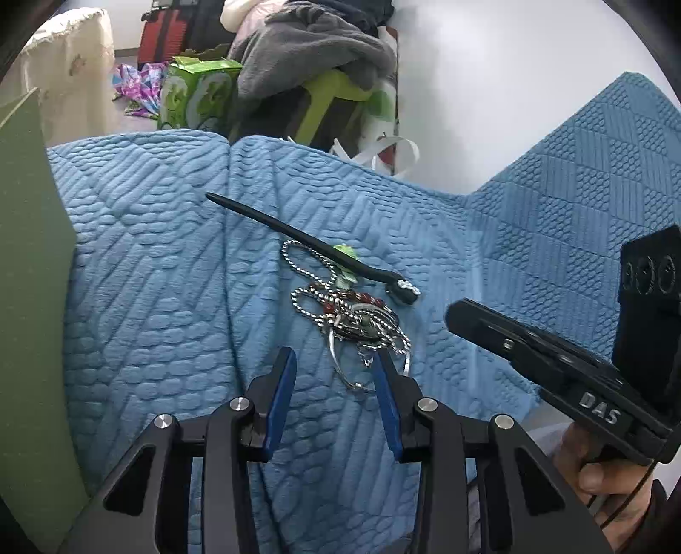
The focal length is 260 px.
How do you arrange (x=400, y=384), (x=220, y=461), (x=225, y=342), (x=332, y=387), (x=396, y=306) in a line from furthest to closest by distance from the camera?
(x=396, y=306), (x=332, y=387), (x=225, y=342), (x=400, y=384), (x=220, y=461)

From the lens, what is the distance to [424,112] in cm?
54.9

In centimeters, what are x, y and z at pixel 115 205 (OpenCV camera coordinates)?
(-15.3, -5.7, 12.9)

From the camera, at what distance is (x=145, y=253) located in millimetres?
130

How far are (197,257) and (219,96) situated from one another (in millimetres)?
640

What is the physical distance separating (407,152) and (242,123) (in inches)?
18.02

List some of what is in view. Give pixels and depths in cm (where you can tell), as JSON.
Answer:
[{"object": "red bead bracelet", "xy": [362, 297]}, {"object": "silver ball chain", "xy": [307, 255]}, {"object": "green carton", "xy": [196, 93], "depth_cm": 43.0}, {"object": "green charm", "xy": [346, 252], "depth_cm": 19.8}, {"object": "blue quilt", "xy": [149, 255], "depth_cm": 13.0}, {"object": "black hair stick", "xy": [297, 237], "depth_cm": 17.4}]

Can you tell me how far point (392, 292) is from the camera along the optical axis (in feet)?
0.655

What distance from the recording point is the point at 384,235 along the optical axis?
246mm

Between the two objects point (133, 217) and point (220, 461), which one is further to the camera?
point (133, 217)

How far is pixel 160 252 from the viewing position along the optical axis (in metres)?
0.135

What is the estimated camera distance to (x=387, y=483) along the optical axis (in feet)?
0.434

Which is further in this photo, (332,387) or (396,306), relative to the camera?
(396,306)

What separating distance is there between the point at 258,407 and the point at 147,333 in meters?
0.084

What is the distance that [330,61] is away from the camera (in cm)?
37.0

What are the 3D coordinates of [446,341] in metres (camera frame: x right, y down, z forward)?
(0.101, 0.050, 0.219)

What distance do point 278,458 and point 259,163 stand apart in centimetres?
21.4

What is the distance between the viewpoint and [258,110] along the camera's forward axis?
0.556 metres
